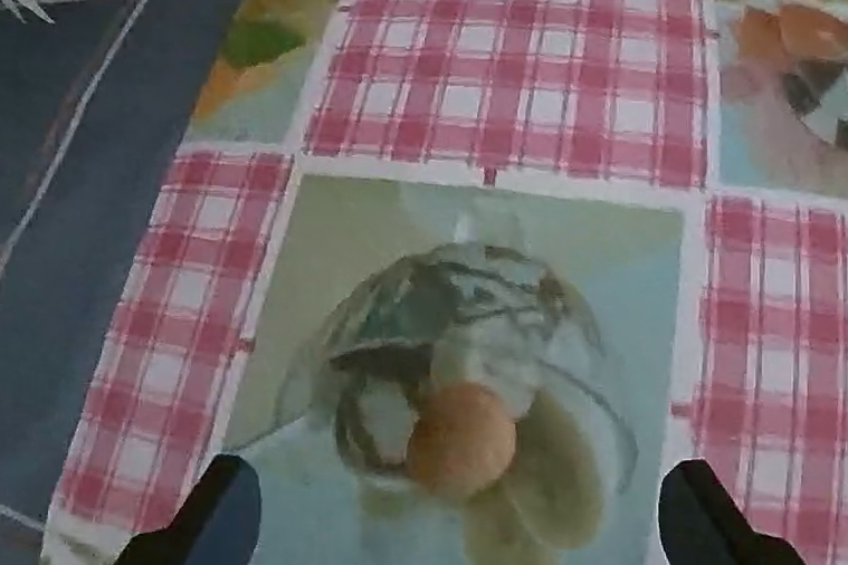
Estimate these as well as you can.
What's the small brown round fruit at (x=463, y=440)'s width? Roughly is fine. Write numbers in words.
Twenty-three millimetres
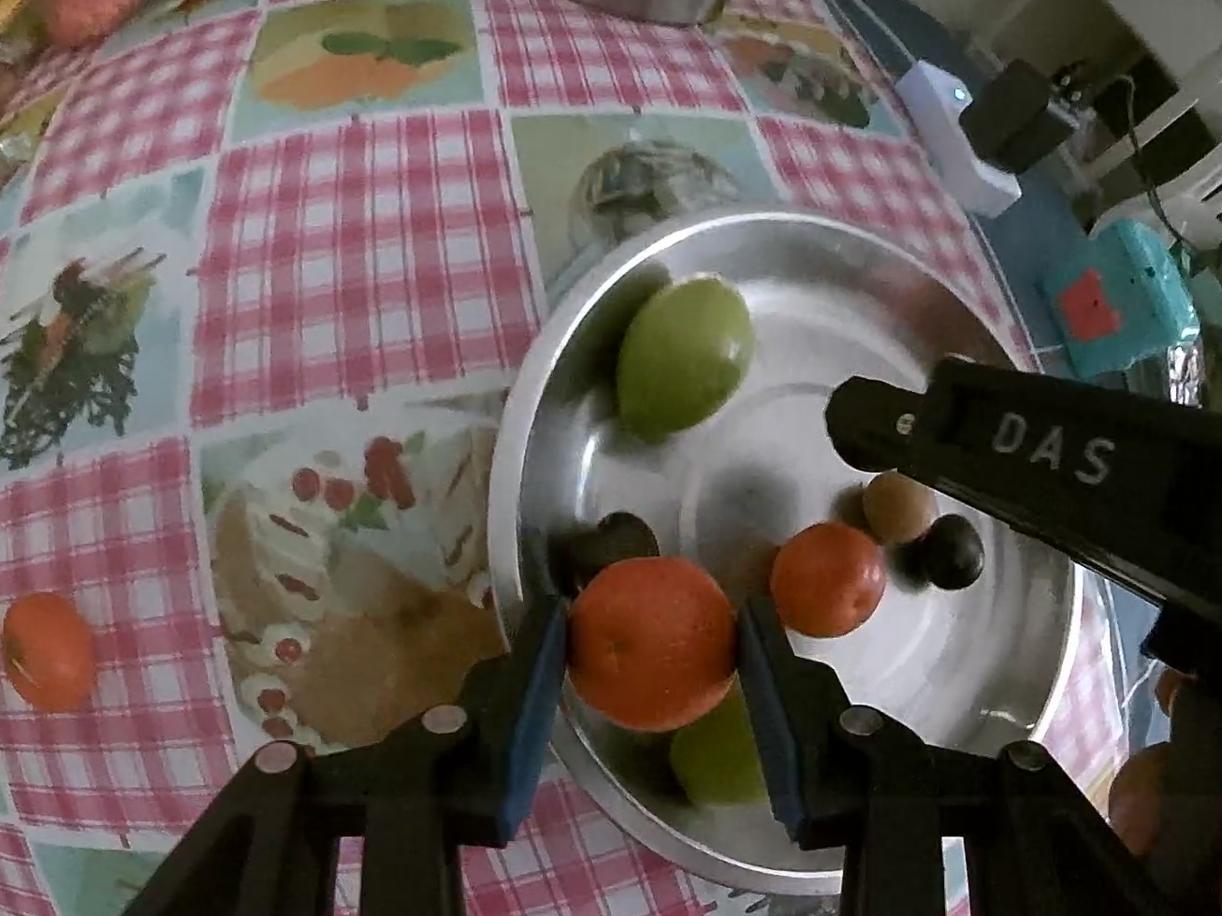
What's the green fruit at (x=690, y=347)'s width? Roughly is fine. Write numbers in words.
Thirty-seven millimetres
